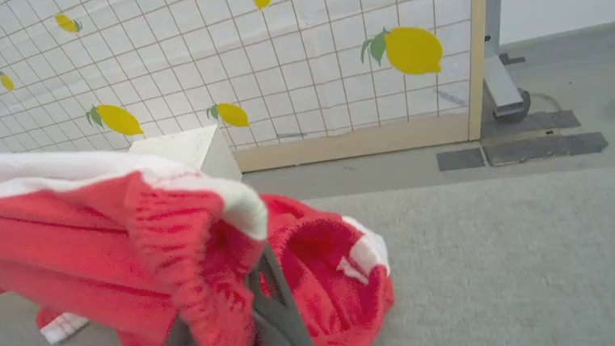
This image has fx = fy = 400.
From where the picture was taken, the spot at pixel <296, 58> is about 63.6 cm away.
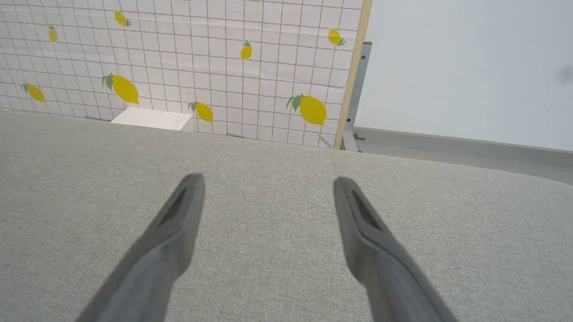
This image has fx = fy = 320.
From where the picture was taken, the spot at pixel <307, 308> is about 24.6 cm away.
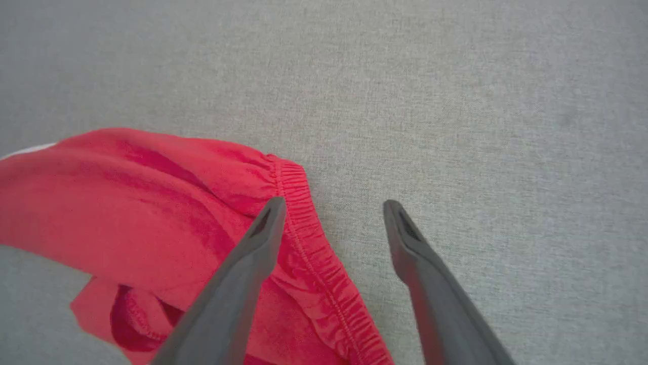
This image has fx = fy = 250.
From where the picture was taken, the spot at pixel <244, 140> is about 18.6 cm away.
